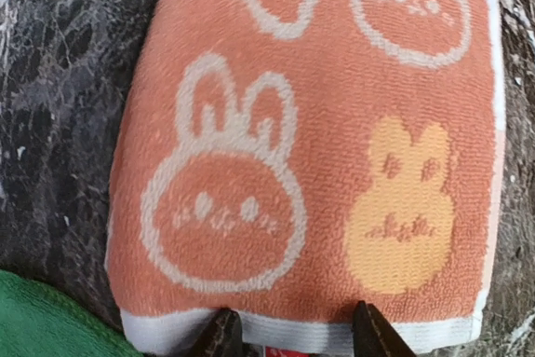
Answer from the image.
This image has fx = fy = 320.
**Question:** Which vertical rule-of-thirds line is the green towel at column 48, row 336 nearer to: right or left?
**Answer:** left

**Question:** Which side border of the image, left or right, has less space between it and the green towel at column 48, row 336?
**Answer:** left

